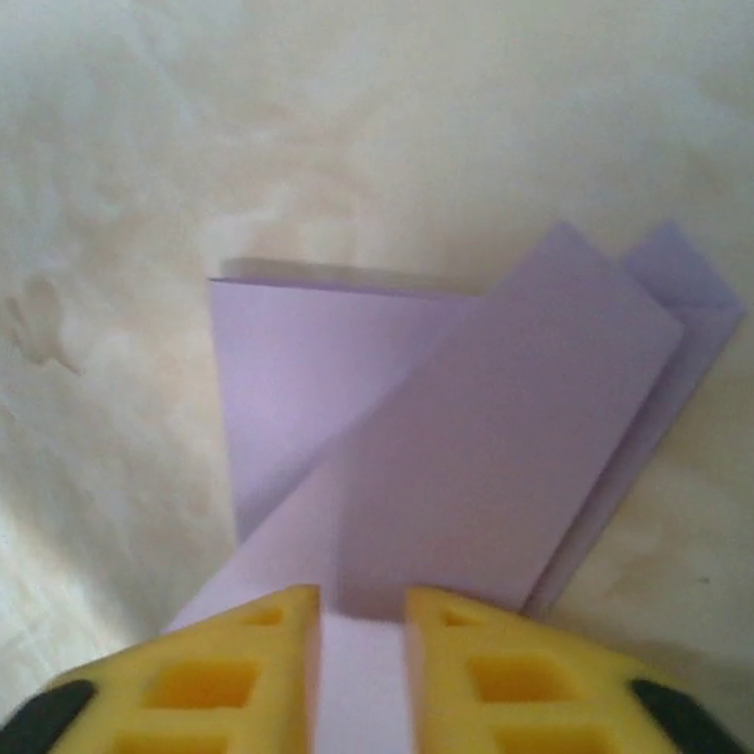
With respect to the gripper tips, the lateral displacement of the partly folded lavender sheet at (487,424) is 1.6 cm right.
